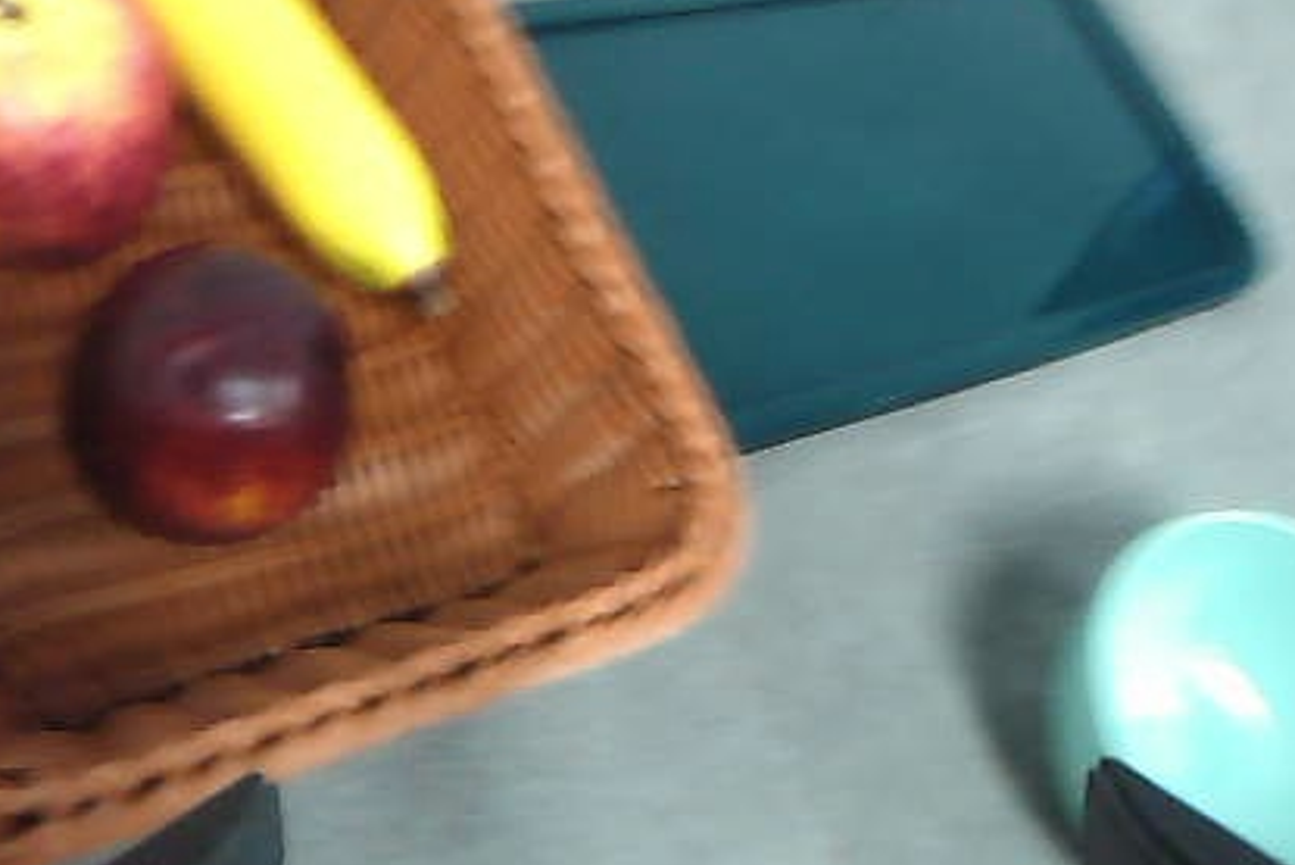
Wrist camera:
Pick the item nearer the photo's left edge: the plum or the red-orange apple? the red-orange apple
The plum is not as close as the red-orange apple to which side edge of the photo, right or left? left
Measured horizontally, which side edge of the photo is a shorter distance from the dark green tray at (884, 185): left or right? right
